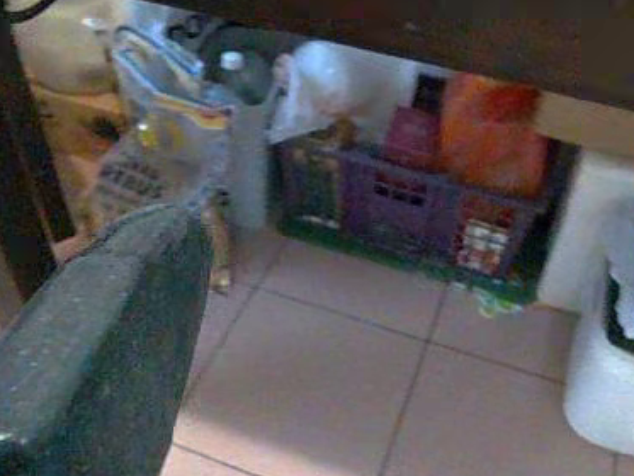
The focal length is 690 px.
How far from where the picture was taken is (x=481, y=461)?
2.955 ft

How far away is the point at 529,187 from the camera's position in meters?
0.986

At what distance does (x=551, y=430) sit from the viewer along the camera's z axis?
926 millimetres

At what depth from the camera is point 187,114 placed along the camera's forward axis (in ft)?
2.962

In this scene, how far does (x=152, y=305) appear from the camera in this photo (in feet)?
0.263

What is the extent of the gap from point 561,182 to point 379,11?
0.675 m

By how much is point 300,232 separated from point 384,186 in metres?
0.188

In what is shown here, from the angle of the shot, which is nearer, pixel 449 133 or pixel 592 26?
pixel 592 26

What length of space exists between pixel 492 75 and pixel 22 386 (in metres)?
0.365

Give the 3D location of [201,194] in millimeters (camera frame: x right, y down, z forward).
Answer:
(-166, -65, 1025)

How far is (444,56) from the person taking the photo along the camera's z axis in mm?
391

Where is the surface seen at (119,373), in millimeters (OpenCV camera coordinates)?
(-20, 13, 72)

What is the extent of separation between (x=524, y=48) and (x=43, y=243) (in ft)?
2.018

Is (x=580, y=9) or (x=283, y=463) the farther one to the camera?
(x=283, y=463)

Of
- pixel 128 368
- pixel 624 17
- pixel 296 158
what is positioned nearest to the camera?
pixel 128 368

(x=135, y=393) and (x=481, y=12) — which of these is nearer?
(x=135, y=393)

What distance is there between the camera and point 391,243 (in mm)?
1132

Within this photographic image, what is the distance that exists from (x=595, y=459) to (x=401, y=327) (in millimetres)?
319

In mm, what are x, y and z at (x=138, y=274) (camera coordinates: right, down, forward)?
(-19, 4, 77)

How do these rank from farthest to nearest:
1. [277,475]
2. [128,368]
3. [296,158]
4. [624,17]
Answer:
[296,158], [277,475], [624,17], [128,368]

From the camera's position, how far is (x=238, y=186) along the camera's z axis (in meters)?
1.109

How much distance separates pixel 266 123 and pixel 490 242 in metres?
0.386

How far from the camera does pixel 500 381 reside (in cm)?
97.7
